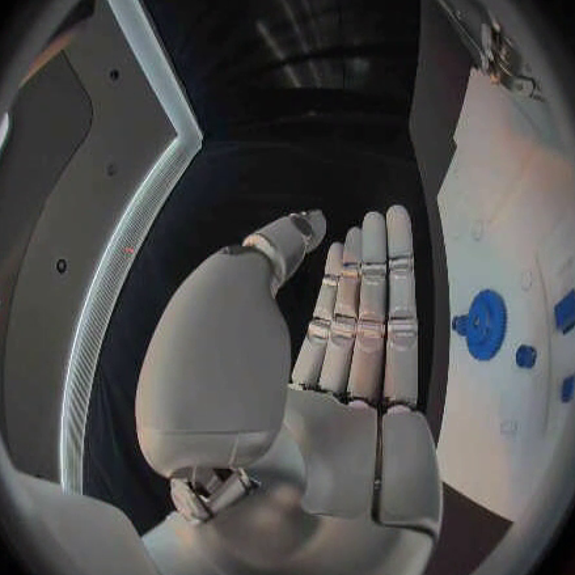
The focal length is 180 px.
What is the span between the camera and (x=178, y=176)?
1273mm

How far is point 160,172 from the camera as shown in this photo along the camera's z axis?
115.1 cm

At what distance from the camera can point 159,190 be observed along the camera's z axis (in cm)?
117.3

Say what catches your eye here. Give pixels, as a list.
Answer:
- gear (486, 322)

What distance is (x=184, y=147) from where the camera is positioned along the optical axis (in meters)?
1.245

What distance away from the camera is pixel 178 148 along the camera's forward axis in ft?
3.987
